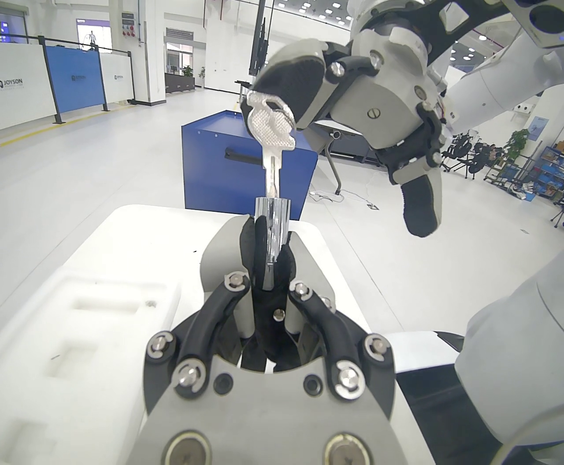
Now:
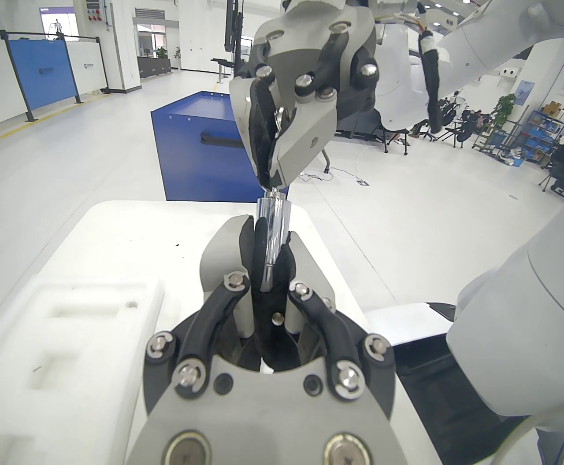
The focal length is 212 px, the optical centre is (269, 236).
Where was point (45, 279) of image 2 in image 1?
[69, 272]
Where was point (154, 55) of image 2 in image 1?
[180, 73]
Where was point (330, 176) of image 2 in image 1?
[341, 198]
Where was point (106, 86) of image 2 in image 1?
[133, 98]
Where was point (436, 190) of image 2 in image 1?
[446, 218]
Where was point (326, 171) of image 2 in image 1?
[337, 193]
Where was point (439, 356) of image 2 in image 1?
[445, 388]
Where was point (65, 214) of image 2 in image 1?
[82, 214]
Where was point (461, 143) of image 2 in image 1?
[472, 175]
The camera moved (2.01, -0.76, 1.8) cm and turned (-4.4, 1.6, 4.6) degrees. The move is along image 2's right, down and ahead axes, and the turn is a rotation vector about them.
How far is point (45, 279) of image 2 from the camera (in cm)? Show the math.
In image 1: (69, 272)
Lens distortion: too large to triangulate
Depth by eye: about 32.2 cm
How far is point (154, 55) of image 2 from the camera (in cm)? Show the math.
In image 1: (180, 73)
Lens distortion: too large to triangulate
Depth by eye: about 551.5 cm
